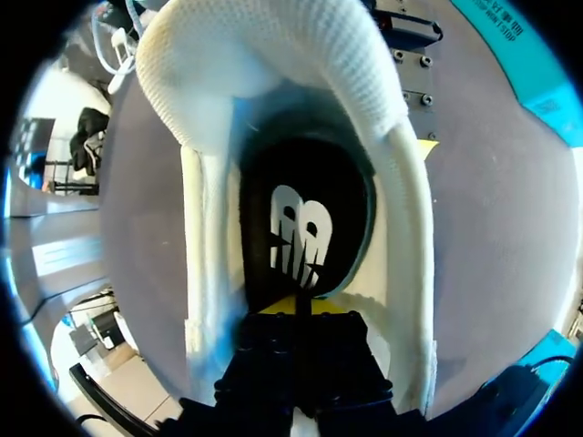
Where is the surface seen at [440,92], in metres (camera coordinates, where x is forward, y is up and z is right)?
(0.102, 0.112, 0.115)

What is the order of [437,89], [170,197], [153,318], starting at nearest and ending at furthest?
[437,89] < [170,197] < [153,318]

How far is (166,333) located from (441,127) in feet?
1.24

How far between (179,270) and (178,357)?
0.528 feet

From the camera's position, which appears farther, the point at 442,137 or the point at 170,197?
the point at 170,197

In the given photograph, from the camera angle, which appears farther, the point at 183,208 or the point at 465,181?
the point at 183,208

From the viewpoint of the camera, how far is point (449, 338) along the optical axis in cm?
12.0

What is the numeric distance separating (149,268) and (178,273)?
57 millimetres

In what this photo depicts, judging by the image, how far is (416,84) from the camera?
0.11 m

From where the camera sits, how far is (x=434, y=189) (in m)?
0.11

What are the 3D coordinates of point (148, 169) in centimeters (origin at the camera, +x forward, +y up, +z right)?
(15.4, 6.0, -17.1)

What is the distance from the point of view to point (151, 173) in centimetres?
15.3

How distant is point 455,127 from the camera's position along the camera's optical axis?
0.10 m

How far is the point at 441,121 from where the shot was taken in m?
0.11

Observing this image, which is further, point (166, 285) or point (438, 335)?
point (166, 285)

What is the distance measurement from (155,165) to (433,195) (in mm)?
257

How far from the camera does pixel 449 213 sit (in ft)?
0.37

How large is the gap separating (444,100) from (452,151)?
0.156 feet

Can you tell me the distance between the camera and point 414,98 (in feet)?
0.35

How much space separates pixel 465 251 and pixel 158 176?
0.29 m

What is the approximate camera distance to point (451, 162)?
10.9cm

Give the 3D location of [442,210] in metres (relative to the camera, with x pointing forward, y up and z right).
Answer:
(0.114, 0.010, 0.101)

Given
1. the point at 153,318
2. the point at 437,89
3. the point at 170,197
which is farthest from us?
the point at 153,318
